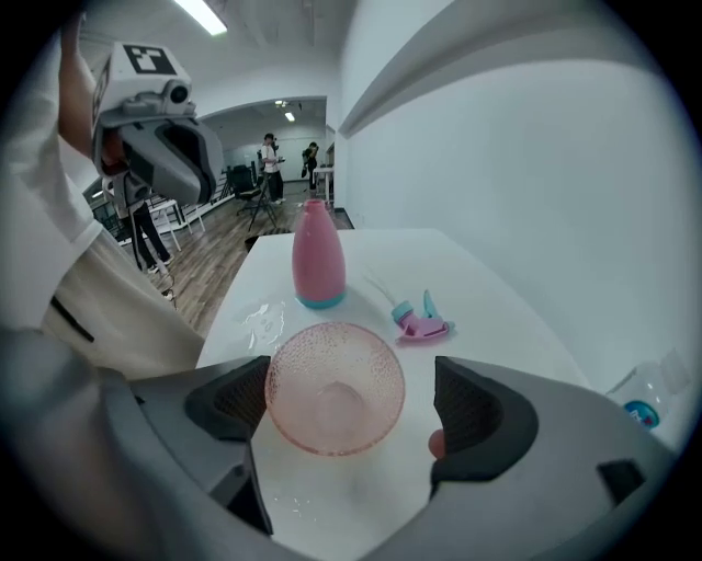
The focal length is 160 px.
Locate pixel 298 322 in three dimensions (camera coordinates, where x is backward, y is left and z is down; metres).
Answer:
(-0.230, 0.072, 0.064)

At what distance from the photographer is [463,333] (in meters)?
0.209

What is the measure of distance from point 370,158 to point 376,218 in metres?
0.646

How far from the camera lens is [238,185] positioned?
10.392ft

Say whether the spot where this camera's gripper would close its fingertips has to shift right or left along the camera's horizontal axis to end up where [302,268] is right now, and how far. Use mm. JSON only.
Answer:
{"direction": "left", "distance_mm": 59}

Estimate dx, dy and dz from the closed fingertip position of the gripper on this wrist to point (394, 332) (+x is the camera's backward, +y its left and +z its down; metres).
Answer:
(-0.109, -0.069, 0.020)

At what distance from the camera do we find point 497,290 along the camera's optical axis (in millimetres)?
284

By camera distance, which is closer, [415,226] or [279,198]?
[415,226]

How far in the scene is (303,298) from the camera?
250 mm

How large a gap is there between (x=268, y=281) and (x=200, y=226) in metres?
4.433

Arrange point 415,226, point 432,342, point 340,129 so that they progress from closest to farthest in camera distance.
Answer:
1. point 432,342
2. point 415,226
3. point 340,129

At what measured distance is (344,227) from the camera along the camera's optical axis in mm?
2736

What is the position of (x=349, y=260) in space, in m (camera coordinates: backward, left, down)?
(-0.364, -0.001, -0.041)

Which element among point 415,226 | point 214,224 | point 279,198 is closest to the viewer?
point 415,226

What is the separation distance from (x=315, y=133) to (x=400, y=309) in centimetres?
582.8

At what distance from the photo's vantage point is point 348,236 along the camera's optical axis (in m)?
0.468

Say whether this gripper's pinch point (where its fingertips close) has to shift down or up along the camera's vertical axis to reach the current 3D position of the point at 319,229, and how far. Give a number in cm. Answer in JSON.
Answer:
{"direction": "up", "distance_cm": 11.7}

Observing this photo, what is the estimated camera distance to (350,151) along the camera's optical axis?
7.385ft

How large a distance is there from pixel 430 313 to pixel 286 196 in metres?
5.258

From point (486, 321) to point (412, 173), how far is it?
2.689 ft

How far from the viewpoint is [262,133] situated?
3538mm

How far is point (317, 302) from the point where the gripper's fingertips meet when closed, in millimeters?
147

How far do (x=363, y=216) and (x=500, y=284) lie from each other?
1.710 metres

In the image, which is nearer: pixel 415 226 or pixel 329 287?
pixel 329 287

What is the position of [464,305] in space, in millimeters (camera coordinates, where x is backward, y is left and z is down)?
(-255, -203, 46)

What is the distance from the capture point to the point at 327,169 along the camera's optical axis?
11.232ft

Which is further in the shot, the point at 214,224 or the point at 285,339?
the point at 214,224
